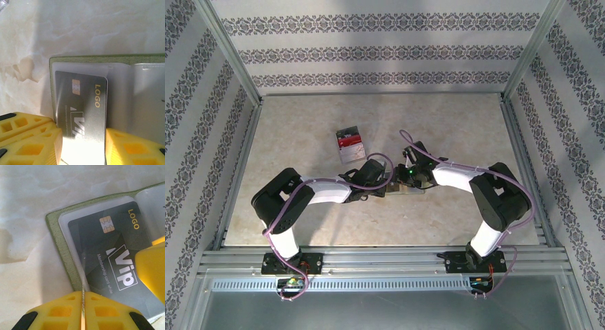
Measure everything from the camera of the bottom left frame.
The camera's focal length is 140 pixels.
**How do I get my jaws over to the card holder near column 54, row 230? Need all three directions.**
Left 2.1 cm, then up 4.1 cm, then forward 2.4 cm

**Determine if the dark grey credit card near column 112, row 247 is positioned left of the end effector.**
No

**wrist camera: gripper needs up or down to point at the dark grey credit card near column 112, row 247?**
Up

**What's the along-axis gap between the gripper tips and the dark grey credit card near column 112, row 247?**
2.0 cm

